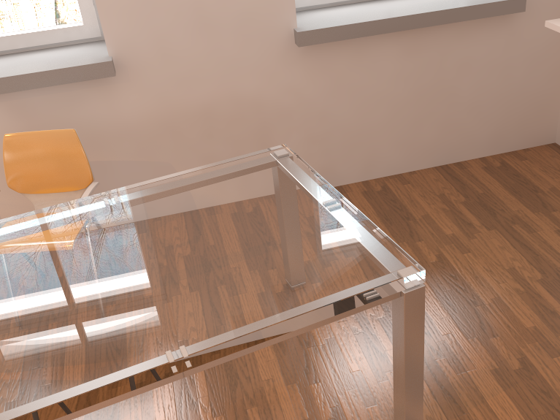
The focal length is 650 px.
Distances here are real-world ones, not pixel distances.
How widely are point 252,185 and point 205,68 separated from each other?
1201mm

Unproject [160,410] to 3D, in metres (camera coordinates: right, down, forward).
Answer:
(-0.47, 0.79, 2.58)

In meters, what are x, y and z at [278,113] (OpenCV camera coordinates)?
(-0.01, -0.55, 3.70)

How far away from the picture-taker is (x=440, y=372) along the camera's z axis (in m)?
2.58

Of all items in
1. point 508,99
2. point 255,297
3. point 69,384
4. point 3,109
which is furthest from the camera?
point 508,99

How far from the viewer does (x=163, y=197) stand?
2521mm

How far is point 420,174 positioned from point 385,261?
2.13 metres

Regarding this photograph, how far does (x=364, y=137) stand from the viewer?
3897mm

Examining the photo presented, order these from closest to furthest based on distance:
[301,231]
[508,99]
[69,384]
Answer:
[69,384] < [301,231] < [508,99]

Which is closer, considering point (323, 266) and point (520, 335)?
point (323, 266)

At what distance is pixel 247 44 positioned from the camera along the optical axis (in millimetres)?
3477

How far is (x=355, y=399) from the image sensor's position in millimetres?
2511

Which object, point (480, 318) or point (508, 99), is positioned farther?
point (508, 99)

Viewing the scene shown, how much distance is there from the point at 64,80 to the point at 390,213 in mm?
1867

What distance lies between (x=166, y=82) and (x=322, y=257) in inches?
70.8

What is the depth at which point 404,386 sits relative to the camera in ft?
7.08

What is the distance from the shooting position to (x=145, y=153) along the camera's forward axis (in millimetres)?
3640

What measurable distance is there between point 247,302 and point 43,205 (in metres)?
1.63

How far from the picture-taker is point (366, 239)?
2.12 meters

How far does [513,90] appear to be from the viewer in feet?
13.0

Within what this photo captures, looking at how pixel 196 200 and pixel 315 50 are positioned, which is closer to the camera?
pixel 196 200

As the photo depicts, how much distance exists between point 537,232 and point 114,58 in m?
2.37

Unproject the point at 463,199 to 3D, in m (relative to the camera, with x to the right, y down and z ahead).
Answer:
(1.07, -0.06, 3.72)
